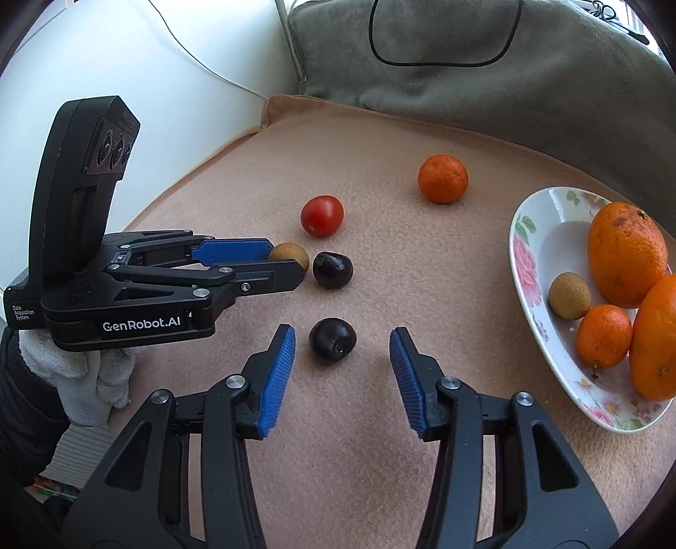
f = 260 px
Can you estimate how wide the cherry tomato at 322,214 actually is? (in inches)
Best guess: 1.2 in.
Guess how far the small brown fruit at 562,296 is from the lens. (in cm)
Its depth is about 10.4 cm.
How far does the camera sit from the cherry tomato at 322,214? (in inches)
It's about 7.2 in away.
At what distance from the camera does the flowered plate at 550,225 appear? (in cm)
The camera is 13.6 cm from the flowered plate at 550,225.
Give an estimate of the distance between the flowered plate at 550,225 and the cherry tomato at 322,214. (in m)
It's about 0.165 m.
